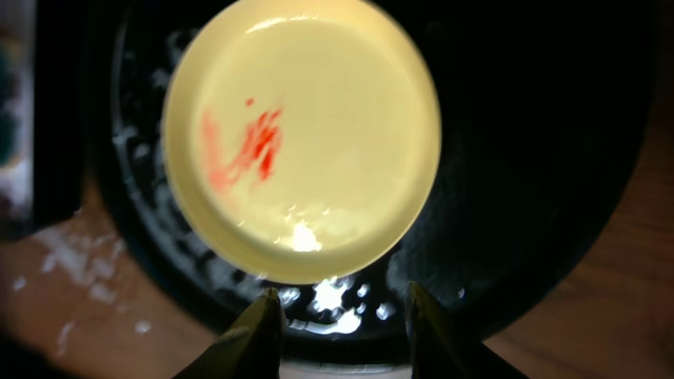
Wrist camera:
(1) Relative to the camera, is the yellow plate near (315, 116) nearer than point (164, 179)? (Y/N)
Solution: Y
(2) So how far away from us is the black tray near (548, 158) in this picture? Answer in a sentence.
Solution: It's about 20 centimetres away.
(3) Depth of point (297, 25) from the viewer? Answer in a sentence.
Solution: It's roughly 22 centimetres from the lens.
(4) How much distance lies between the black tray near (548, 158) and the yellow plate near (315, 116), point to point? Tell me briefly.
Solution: Best guess: 14 centimetres.
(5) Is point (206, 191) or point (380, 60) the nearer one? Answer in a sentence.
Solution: Point (380, 60) is in front.
